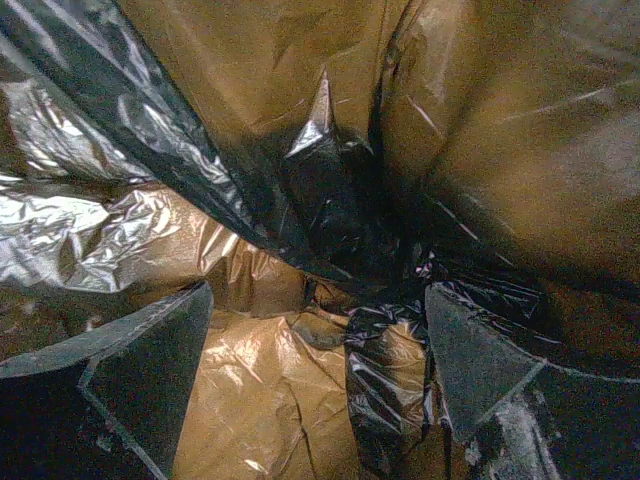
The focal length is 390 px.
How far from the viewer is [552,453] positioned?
0.263 feet

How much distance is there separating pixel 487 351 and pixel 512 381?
0.01m

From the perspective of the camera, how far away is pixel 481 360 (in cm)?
10.9

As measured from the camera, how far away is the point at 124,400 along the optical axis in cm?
9.2

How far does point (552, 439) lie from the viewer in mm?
80

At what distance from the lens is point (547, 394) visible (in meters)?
0.08

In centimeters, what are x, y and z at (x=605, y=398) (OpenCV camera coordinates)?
(4.9, 2.7, 6.6)

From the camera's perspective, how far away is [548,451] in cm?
8.1

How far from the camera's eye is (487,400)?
10.6 centimetres

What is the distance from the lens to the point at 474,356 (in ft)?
0.37

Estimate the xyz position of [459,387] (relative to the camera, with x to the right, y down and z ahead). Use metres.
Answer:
(0.044, 0.046, 0.124)

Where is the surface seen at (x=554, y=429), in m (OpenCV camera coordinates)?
(0.048, 0.038, 0.080)

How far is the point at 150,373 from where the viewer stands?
105 mm
